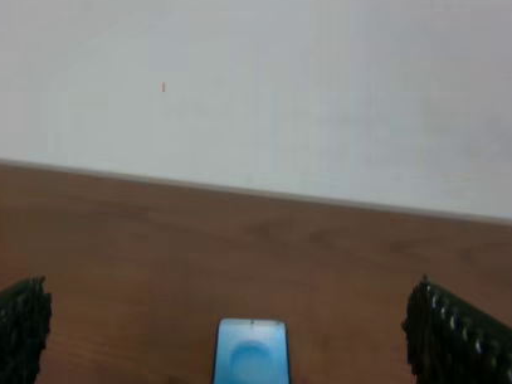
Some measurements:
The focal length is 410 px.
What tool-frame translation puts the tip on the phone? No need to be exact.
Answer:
Right by 1 in, down by 11 in and forward by 9 in.
